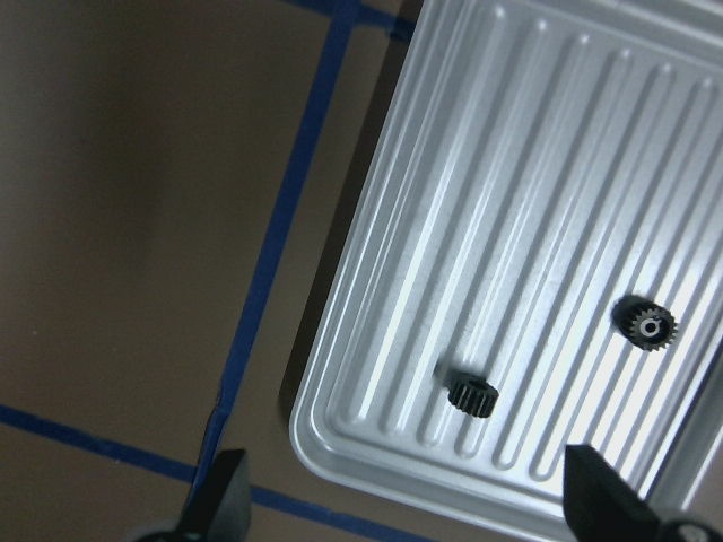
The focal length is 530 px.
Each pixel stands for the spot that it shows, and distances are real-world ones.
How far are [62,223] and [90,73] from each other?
7.1cm

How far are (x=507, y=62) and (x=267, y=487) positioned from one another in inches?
9.37

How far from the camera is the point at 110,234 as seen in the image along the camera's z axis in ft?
0.823

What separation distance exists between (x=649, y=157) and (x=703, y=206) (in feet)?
0.113

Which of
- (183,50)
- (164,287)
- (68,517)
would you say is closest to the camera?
(183,50)

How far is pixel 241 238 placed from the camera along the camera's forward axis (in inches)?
9.83

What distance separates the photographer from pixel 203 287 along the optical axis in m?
0.255

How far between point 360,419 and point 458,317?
0.071 meters

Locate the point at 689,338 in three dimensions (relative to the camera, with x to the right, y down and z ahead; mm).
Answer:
(157, 32, 252)

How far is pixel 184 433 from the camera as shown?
27.0 centimetres

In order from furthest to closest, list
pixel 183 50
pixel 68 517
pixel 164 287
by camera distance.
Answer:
pixel 68 517 > pixel 164 287 > pixel 183 50

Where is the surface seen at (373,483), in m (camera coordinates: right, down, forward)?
(0.005, 0.107, 0.264)

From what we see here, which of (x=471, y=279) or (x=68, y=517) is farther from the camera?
(x=68, y=517)

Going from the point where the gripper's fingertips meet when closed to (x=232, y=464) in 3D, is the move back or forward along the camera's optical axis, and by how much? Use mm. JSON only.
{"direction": "back", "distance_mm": 24}

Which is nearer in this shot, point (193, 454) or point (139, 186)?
point (139, 186)

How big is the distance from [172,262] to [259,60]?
4.03 inches

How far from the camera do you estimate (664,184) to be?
0.782 feet

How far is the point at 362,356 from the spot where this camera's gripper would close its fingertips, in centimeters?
10.0

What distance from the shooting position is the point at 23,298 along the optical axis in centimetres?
25.8

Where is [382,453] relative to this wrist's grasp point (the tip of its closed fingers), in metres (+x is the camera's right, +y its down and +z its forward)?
(-0.002, 0.035, 0.107)

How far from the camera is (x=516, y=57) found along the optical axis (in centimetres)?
23.0

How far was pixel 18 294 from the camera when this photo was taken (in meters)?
0.258

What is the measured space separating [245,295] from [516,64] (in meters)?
0.163

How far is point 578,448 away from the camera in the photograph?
0.139 meters

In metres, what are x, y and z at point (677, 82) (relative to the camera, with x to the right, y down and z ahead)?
(0.138, -0.083, 0.230)

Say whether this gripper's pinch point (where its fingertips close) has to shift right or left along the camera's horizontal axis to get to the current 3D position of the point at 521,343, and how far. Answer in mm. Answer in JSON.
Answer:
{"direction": "right", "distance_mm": 64}
